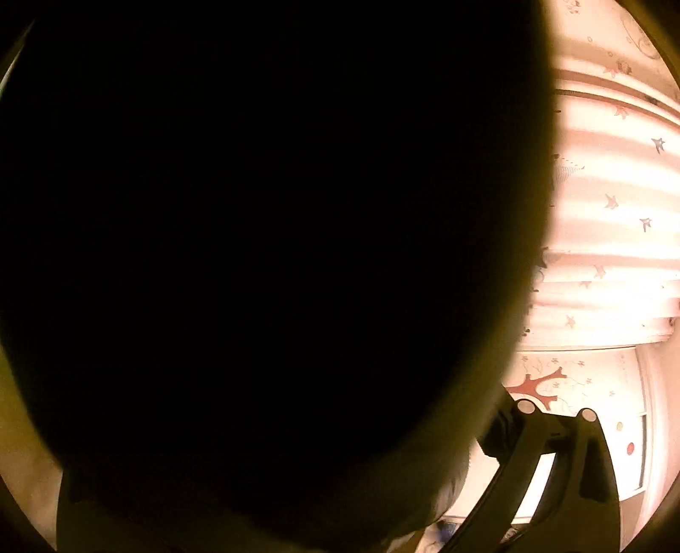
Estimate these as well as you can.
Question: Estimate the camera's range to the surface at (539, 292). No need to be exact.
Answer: approximately 1.1 m

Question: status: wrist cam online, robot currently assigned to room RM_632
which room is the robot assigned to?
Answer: The robot is assigned to room RM_632.

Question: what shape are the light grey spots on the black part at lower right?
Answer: round

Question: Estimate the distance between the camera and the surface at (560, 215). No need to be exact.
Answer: approximately 0.8 m

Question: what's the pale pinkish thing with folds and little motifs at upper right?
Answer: a curtain

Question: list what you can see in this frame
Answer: large dark shape, patterned curtain, branch motif, black gripper part

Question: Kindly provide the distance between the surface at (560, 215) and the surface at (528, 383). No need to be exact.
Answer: approximately 1.3 m

